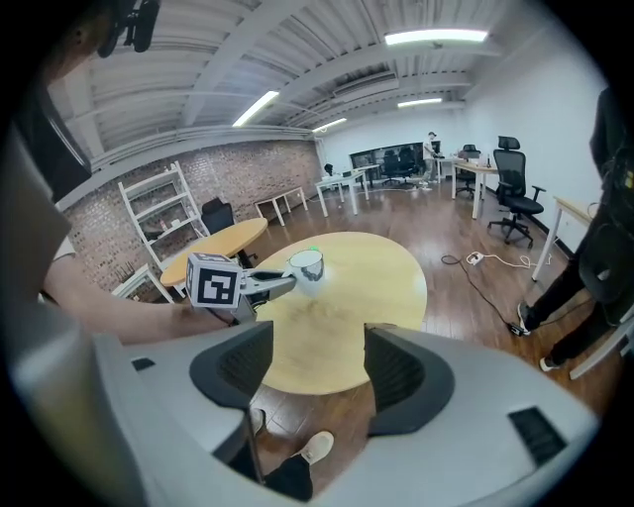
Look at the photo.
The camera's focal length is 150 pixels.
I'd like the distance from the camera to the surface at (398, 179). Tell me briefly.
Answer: Close to 4.63 m.
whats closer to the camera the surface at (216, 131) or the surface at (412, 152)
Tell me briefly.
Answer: The surface at (216, 131), I think.
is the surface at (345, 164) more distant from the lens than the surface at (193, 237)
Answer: Yes
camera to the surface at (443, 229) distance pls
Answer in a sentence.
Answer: The surface at (443, 229) sits about 1.63 m away.
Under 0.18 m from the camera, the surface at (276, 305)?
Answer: No
